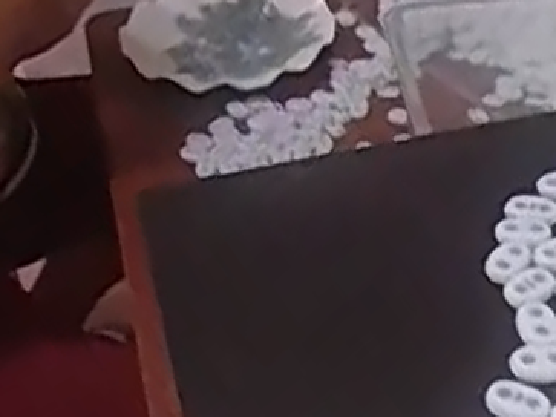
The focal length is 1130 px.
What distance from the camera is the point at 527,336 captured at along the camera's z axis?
16.58 inches

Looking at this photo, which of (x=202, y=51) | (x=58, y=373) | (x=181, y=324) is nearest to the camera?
(x=181, y=324)

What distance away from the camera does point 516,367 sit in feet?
1.34

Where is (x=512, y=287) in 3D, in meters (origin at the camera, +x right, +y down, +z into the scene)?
(0.092, 0.031, 0.443)

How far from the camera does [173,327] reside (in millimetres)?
453

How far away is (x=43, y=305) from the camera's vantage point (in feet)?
3.98

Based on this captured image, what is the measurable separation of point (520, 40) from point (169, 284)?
628 mm

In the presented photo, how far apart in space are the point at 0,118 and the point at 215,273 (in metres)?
0.55

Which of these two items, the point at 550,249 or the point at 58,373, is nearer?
the point at 550,249

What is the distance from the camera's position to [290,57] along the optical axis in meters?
0.98

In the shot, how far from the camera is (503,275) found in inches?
17.65

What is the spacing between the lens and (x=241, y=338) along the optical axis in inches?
18.58

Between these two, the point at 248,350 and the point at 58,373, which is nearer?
the point at 248,350

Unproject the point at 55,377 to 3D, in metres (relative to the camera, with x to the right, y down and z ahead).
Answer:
(-0.182, 0.139, 0.935)

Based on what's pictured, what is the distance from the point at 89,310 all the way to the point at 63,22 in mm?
515

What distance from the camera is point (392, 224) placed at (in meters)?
0.52

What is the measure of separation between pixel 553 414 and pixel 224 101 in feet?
1.95

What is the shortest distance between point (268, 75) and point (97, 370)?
287 millimetres

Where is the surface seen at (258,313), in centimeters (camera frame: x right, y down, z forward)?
(-0.8, 4.3, 47.0)

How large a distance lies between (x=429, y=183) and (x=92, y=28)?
2.253 feet

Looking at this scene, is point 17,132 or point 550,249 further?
point 17,132

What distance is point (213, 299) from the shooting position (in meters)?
0.46

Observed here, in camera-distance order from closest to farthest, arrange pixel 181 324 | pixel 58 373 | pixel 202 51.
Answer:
pixel 181 324 < pixel 58 373 < pixel 202 51
